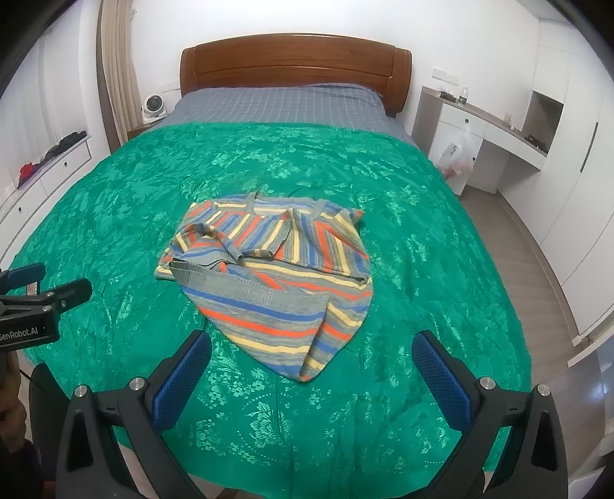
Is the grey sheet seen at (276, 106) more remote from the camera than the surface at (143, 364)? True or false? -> true
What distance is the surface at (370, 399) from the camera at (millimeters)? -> 249
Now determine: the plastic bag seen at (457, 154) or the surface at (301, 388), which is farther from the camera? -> plastic bag seen at (457, 154)
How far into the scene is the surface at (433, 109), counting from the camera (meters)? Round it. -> 1.23
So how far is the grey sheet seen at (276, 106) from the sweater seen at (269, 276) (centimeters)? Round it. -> 124
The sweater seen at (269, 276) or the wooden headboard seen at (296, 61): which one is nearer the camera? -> sweater
